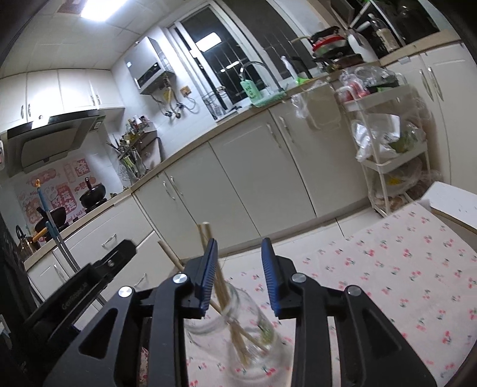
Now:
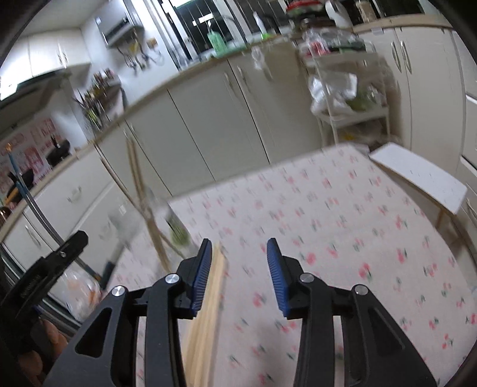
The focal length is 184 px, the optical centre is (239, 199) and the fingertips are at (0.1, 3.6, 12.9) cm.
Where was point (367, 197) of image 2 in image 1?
[445, 262]
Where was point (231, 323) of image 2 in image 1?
out of view
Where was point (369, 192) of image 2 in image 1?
[445, 256]
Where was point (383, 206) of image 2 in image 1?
[458, 270]
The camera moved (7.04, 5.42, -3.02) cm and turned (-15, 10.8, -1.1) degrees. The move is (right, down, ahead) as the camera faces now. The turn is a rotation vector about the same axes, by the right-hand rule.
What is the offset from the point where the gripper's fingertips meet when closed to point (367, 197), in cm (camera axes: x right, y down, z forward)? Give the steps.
Match in image 1: (445, 262)
Lens distortion: too large to triangulate
Depth ≈ 20.6 cm
Right of the camera ≈ 17.4 cm
Down from the camera ≈ -0.3 cm
From the fingertips = (right, down, depth) - fingertips = (17.4, -0.3, 20.6) - (0.1, 3.6, 12.9) = (17.3, -3.9, 7.7) cm
Between the fingers? no
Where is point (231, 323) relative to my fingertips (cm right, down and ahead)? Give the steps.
Match in image 1: out of view, so can't triangulate
Depth ≈ 15.9 cm
Right of the camera ≈ -0.9 cm
Down from the camera ≈ 12.9 cm
From the fingertips = (right, down, depth) - fingertips = (-0.9, 12.9, 15.9) - (0.1, 3.6, 12.9) = (-1.0, 9.3, 3.0) cm
Between the fingers? no
